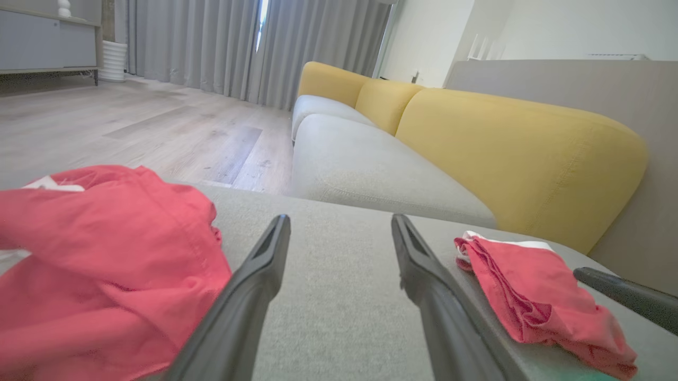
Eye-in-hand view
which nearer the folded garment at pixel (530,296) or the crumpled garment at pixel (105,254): crumpled garment
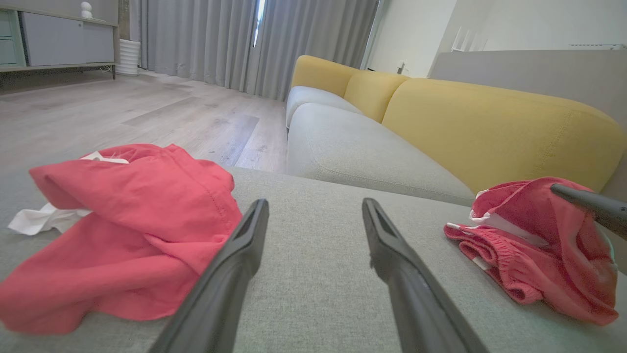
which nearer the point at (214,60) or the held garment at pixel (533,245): held garment at pixel (533,245)
